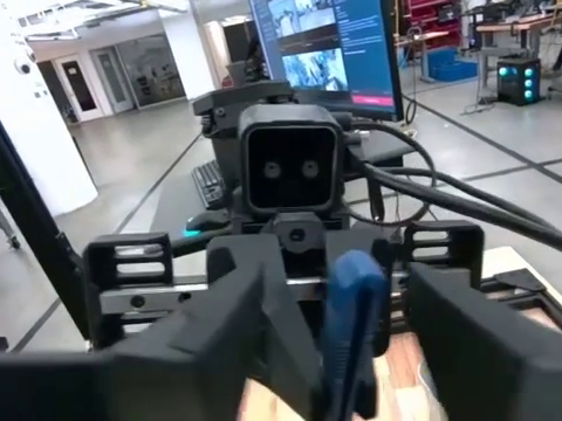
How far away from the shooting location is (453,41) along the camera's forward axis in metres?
5.587

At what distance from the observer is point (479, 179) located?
3008 millimetres

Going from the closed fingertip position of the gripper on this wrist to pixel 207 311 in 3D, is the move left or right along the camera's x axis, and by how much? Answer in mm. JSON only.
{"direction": "left", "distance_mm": 30}

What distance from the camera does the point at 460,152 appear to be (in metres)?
3.595

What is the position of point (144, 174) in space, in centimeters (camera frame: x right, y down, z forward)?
(-176.4, -46.1, 502.3)

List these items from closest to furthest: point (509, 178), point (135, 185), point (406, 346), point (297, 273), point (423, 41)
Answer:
1. point (297, 273)
2. point (406, 346)
3. point (509, 178)
4. point (135, 185)
5. point (423, 41)

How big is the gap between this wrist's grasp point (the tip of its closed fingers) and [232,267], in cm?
5.9

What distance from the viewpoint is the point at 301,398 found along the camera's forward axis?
110 millimetres

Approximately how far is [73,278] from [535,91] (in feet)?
17.252

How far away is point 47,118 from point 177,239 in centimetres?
391.4

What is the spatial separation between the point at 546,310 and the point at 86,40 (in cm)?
655.5

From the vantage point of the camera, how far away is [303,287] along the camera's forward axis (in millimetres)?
170

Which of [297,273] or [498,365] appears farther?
[297,273]

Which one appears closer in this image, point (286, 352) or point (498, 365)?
point (498, 365)

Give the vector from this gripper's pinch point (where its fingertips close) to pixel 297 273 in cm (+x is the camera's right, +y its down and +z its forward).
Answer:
(-0.7, 1.0, 7.2)

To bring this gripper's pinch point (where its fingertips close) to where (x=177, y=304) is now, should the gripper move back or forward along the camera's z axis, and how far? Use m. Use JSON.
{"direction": "forward", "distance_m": 0.063}

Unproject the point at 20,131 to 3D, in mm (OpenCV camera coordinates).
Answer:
(-2641, -802, 3968)

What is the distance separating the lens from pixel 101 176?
17.358 feet

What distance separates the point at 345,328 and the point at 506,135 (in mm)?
4324

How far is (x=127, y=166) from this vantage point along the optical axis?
17.570ft

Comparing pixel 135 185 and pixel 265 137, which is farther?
pixel 135 185

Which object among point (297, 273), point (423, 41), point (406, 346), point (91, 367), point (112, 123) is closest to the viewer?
point (91, 367)

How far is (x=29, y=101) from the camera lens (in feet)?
13.063

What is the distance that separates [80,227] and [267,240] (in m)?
4.271

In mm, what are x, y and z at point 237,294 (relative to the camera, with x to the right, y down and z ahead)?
(-9, 18, 83)

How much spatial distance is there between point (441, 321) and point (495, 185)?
3.223m

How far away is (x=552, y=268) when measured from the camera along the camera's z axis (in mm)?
1907
